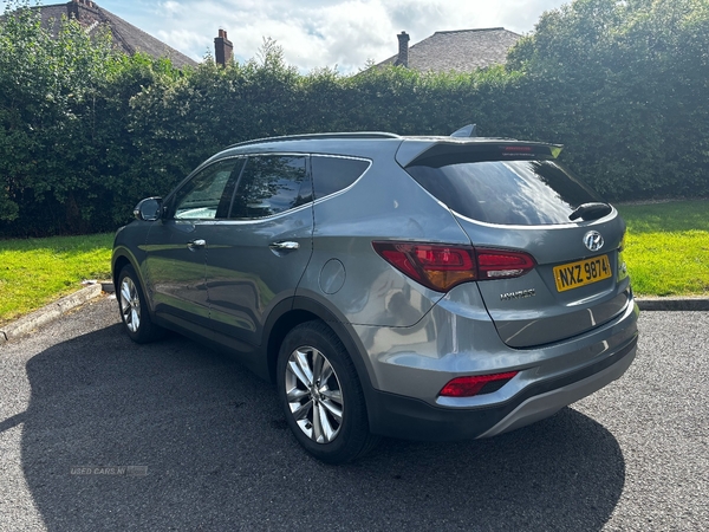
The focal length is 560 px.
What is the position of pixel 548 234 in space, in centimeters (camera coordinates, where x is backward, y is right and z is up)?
(-270, 93, 15)

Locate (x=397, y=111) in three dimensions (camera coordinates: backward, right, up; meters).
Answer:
(-12.41, 0.95, 3.41)

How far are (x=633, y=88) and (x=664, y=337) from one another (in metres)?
9.72

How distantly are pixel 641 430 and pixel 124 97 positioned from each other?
11.7 meters

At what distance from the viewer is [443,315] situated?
2.52 meters

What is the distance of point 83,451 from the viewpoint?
11.1ft

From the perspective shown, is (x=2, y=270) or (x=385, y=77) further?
(x=385, y=77)

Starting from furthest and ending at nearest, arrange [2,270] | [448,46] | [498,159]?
1. [448,46]
2. [2,270]
3. [498,159]

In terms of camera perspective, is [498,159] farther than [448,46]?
No

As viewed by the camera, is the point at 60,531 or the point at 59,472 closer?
the point at 60,531

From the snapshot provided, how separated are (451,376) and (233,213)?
2.06m

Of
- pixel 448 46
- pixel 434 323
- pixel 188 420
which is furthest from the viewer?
pixel 448 46

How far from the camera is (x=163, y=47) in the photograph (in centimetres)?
3078

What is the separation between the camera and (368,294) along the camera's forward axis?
2.76 meters

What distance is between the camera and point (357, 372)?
9.39 feet

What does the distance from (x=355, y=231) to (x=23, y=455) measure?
7.96 ft

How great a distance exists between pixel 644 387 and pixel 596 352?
1.56 m

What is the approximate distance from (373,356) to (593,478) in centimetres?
137

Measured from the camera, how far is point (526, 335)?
8.55 ft

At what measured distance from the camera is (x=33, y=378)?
4605 millimetres

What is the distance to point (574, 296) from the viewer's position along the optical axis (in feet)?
9.23

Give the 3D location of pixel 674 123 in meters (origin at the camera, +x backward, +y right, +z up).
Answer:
(-13.03, 7.41, 3.30)

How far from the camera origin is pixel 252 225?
3.63 metres
